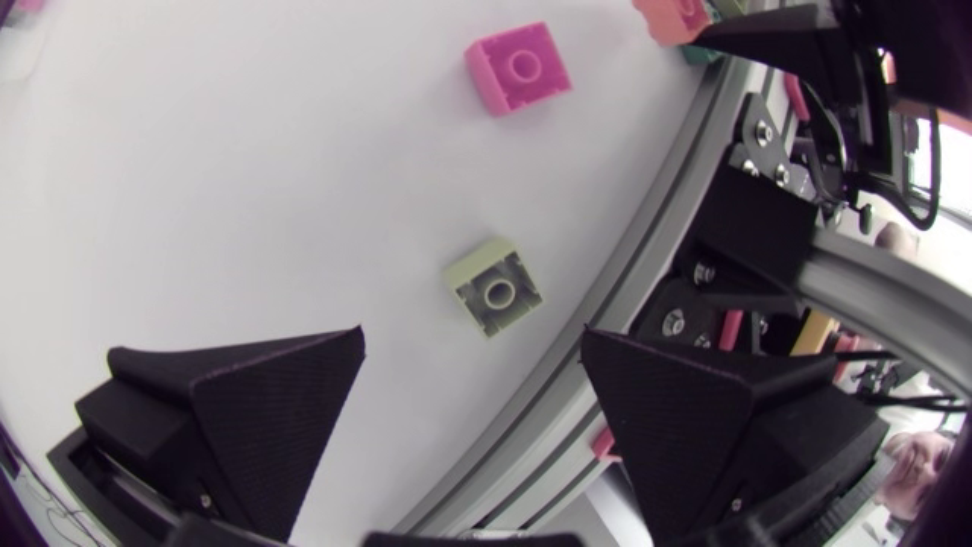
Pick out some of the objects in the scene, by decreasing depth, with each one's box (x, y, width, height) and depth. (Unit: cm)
- teal toy block: [680, 0, 58, 65]; 14.9 cm
- light green toy block: [443, 237, 99, 100]; 14.0 cm
- pink toy block: [465, 23, 106, 92]; 11.7 cm
- pink toy block: [632, 0, 79, 46]; 10.8 cm

